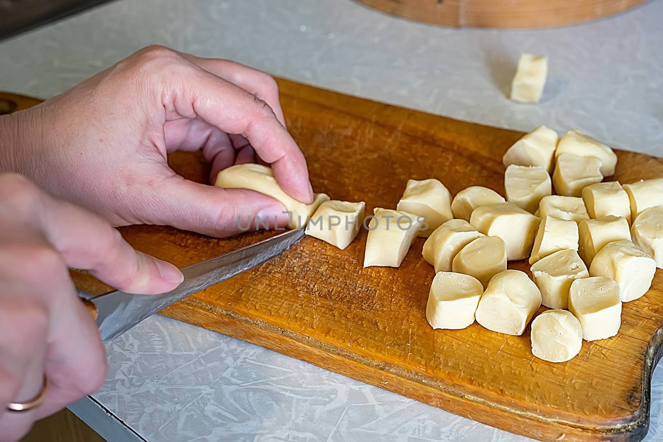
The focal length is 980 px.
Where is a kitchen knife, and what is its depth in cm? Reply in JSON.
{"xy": [195, 280], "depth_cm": 46.3}
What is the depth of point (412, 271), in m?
0.502
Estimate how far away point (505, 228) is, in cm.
49.1
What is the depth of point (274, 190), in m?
0.519
